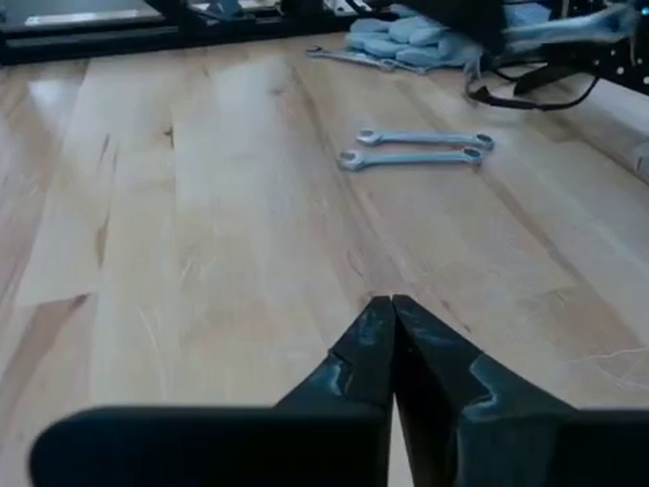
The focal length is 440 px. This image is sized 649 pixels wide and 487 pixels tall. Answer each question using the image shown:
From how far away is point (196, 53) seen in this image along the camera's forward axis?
52.6 centimetres

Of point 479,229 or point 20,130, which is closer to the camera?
point 479,229

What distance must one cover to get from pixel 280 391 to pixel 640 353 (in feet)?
0.59

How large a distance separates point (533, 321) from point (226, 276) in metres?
0.17

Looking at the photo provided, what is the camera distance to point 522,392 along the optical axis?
0.199ft

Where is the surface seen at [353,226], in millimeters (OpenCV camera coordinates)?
(19, -11, 291)

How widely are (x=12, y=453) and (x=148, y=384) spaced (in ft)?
0.18

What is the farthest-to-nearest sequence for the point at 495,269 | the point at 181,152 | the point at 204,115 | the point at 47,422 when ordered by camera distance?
1. the point at 204,115
2. the point at 181,152
3. the point at 495,269
4. the point at 47,422

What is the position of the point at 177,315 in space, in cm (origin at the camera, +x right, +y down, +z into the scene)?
(-7.8, 3.9, 24.3)

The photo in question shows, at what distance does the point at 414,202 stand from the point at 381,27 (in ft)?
1.06

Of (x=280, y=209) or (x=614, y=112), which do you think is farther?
(x=614, y=112)

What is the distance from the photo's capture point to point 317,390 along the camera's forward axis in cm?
6.2

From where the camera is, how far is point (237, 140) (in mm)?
377

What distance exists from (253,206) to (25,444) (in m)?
0.18

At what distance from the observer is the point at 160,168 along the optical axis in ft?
1.15

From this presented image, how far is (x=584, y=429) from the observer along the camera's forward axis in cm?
3.5

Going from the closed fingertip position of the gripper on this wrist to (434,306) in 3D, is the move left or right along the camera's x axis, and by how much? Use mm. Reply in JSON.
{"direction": "right", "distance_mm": 44}

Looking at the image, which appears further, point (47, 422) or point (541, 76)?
point (541, 76)

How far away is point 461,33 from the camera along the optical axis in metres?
0.25

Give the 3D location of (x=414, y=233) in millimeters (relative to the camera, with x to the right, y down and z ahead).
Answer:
(58, -7, 284)

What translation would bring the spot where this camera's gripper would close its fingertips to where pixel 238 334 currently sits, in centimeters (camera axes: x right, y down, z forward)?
(-6.1, 2.9, 12.3)

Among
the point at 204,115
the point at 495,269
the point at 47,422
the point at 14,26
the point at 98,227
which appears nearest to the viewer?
the point at 47,422

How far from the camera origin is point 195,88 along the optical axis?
45.4cm

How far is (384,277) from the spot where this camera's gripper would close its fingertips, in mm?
150

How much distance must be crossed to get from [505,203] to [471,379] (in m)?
0.27

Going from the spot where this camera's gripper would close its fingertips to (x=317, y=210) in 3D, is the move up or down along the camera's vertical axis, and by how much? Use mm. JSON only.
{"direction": "up", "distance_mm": 41}

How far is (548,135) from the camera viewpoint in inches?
14.58
